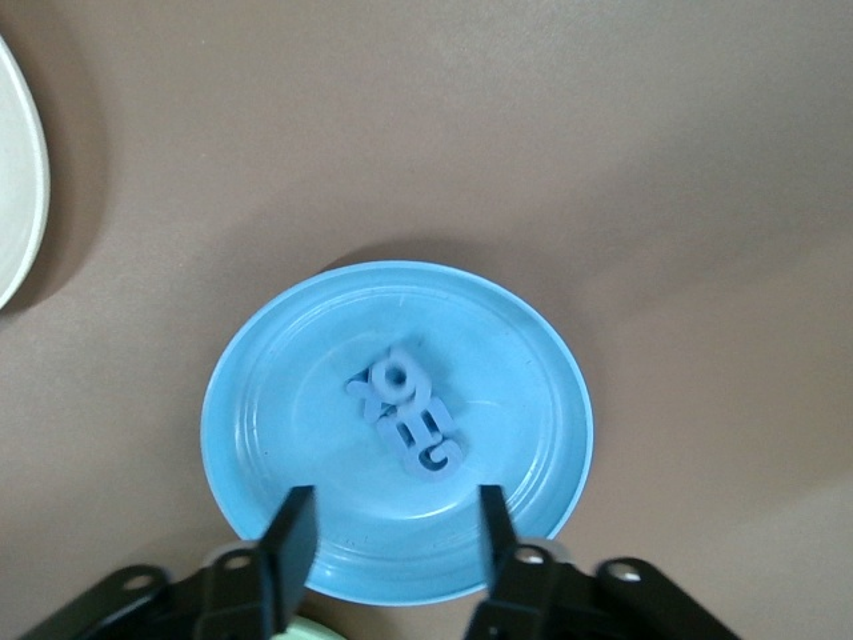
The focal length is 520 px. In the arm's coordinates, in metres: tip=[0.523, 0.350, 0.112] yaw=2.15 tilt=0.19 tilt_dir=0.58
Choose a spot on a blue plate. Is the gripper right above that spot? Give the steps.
Blue plate: pixel (283, 423)
Where the gripper would land: (406, 374)
Error right in the picture ≈ -0.066 m
Error up in the picture ≈ -0.025 m
Picture right, in the arm's axes = (cos(yaw), sin(yaw)) = (cos(2.15), sin(2.15)) = (-0.547, 0.837)
Picture up, in the arm's axes = (-sin(yaw), cos(yaw)) = (-0.837, -0.547)
Move = error right × picture right + error up × picture up = -0.066 × (-0.547, 0.837) + (-0.025) × (-0.837, -0.547) = (0.057, -0.042) m
Goal = tip + move = (0.523, 0.350) + (0.057, -0.042) = (0.580, 0.308) m
Distance to move = √(0.057² + (-0.042)²) = 0.071 m
Lined up (within 0.02 m)? 0.071 ≥ 0.02, so no
